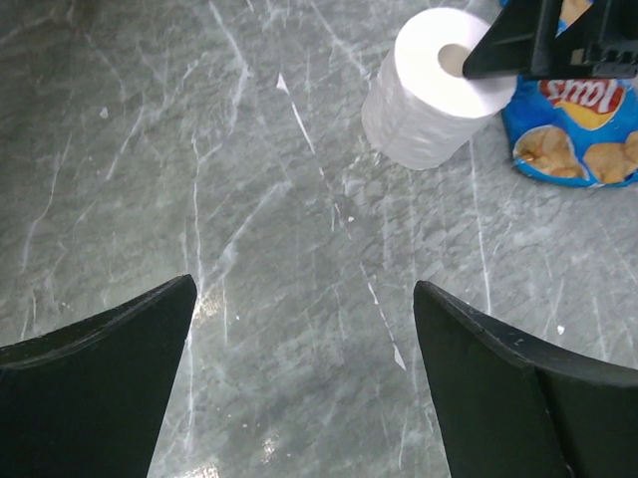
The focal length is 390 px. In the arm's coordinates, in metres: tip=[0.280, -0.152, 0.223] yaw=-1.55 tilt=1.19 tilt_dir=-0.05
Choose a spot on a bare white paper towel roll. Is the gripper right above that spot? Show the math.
Bare white paper towel roll: pixel (422, 110)
Going straight down, the gripper lands at: (267, 329)
Error right in the image ≈ 0.112 m
Error up in the image ≈ 0.176 m
Image right, in the arm's axes = (cos(yaw), sin(yaw)) = (cos(-1.55), sin(-1.55)) = (0.021, -1.000)
Image up, in the arm's axes = (-sin(yaw), cos(yaw)) = (1.000, 0.021)
Move = error right · image right + error up · image up = 0.112 · (0.021, -1.000) + 0.176 · (1.000, 0.021) = (0.178, -0.108) m
Goal = tip + move = (0.280, -0.152) + (0.178, -0.108) = (0.458, -0.260) m
Distance to move = √(0.178² + (-0.108)²) = 0.208 m
Lined up (within 0.02 m)? 0.208 ≥ 0.02, so no
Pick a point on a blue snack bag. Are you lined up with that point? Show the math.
Blue snack bag: pixel (572, 128)
Going straight down, the gripper lands at: (267, 329)
Error right in the image ≈ 0.320 m
Error up in the image ≈ 0.222 m
Image right, in the arm's axes = (cos(yaw), sin(yaw)) = (cos(-1.55), sin(-1.55)) = (0.021, -1.000)
Image up, in the arm's axes = (-sin(yaw), cos(yaw)) = (1.000, 0.021)
Move = error right · image right + error up · image up = 0.320 · (0.021, -1.000) + 0.222 · (1.000, 0.021) = (0.229, -0.315) m
Goal = tip + move = (0.280, -0.152) + (0.229, -0.315) = (0.509, -0.467) m
Distance to move = √(0.229² + (-0.315)²) = 0.389 m
Lined up (within 0.02 m)? 0.389 ≥ 0.02, so no
